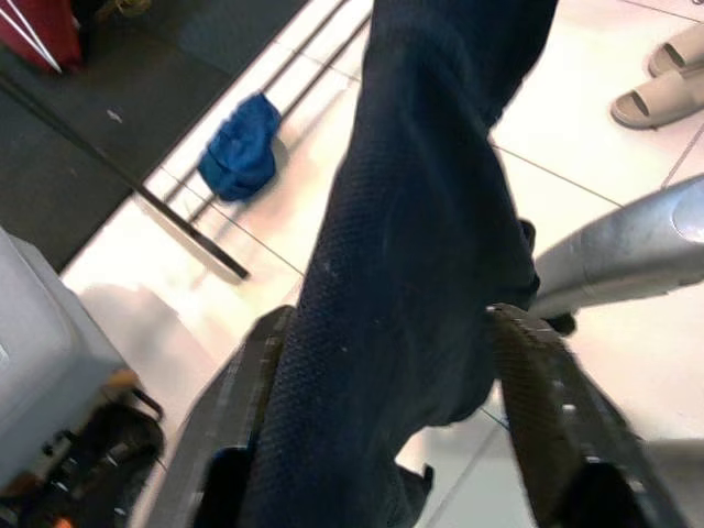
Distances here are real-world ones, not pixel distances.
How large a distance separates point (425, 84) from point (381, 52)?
0.015 m

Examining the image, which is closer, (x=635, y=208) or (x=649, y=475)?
(x=649, y=475)

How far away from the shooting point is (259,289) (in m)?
1.050

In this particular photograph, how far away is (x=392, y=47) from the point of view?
107 millimetres

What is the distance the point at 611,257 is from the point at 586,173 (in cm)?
62.5

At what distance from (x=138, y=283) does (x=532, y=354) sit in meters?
1.209

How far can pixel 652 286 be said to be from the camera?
41.9cm

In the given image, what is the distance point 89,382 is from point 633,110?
49.56 inches

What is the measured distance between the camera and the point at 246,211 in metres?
1.136

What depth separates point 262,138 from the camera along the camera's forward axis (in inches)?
41.86

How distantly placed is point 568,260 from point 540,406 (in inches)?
17.80

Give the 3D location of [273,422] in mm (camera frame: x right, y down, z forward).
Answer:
(-12, 24, 66)

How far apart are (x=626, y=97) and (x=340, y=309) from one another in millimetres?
1157

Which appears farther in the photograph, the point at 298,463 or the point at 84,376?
the point at 84,376

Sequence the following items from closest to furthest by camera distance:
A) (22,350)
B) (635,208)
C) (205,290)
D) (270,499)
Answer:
(270,499)
(635,208)
(22,350)
(205,290)

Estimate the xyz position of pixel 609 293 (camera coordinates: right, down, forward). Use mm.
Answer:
(260, 32, 457)

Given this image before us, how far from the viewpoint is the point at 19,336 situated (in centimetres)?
78.3

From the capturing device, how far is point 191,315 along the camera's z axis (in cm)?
106.4

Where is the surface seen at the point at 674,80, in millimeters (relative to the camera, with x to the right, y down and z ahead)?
(668, -381, 937)

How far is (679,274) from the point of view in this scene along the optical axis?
389 millimetres

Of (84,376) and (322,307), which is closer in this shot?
(322,307)

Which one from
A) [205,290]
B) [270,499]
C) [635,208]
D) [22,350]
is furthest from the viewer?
[205,290]

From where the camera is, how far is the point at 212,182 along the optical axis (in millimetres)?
1073
